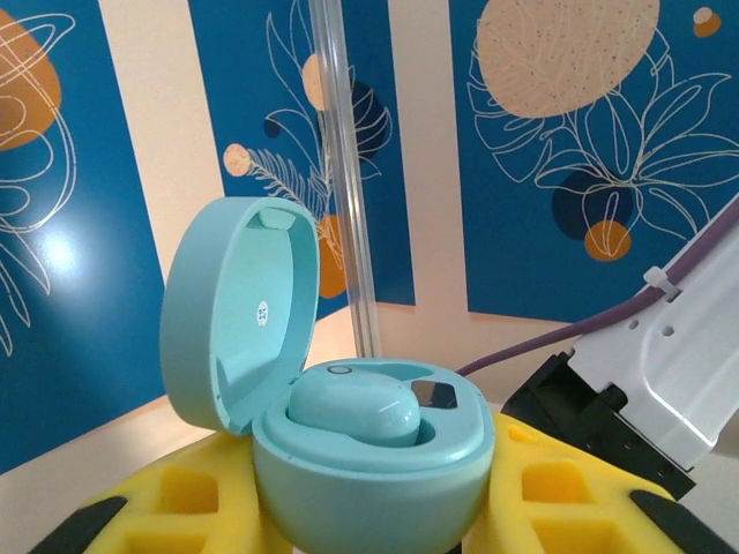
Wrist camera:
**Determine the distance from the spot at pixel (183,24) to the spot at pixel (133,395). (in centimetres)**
About 51.2 cm

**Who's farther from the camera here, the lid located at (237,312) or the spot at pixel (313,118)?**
The spot at pixel (313,118)

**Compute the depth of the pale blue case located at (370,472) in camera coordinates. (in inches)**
About 2.3 in

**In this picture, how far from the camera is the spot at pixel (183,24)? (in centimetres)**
About 62.7 cm

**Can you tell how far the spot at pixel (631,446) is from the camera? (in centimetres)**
About 20.3 cm

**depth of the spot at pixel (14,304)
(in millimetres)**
About 491 mm

